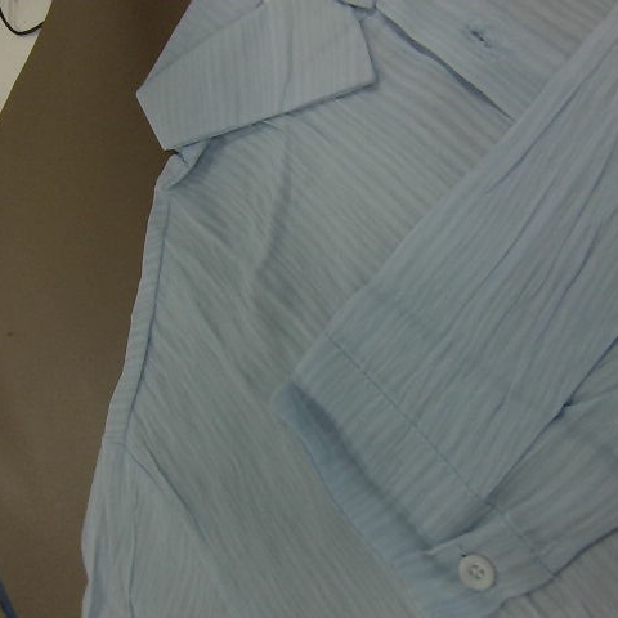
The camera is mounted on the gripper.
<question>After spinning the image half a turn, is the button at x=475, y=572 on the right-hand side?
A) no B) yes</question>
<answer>A</answer>
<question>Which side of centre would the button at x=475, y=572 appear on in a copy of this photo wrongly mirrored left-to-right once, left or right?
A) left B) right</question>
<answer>A</answer>
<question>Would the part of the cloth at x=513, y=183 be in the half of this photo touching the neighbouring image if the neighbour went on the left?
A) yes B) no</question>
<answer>B</answer>
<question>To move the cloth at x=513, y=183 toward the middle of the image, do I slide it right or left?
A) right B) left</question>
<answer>B</answer>
